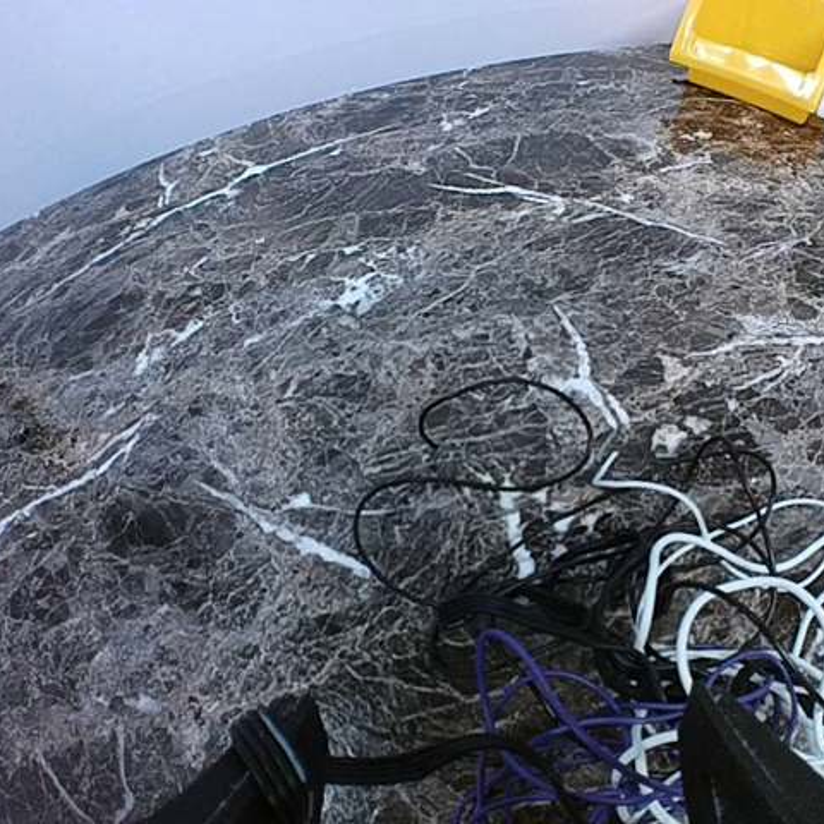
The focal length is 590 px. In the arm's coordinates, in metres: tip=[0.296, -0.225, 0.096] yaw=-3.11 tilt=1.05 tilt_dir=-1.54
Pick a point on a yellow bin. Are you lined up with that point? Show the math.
Yellow bin: pixel (732, 55)
Going straight down, the gripper lands at: (506, 753)
Gap right in the picture: about 0.179 m
Gap up in the picture: about 0.410 m
Picture right, in the arm's axes = (cos(yaw), sin(yaw)) = (cos(-3.11), sin(-3.11)) = (-1.000, -0.032)
Picture up, in the arm's axes = (-sin(yaw), cos(yaw)) = (0.032, -1.000)
Move = gap right * picture right + gap up * picture up = 0.179 * (-1.000, -0.032) + 0.410 * (0.032, -1.000) = (-0.166, -0.416) m
Goal = tip + move = (0.296, -0.225) + (-0.166, -0.416) = (0.130, -0.641) m
Distance to move = sqrt((-0.166)^2 + (-0.416)^2) = 0.448 m
Lined up (within 0.02 m)? 0.448 >= 0.02, so no
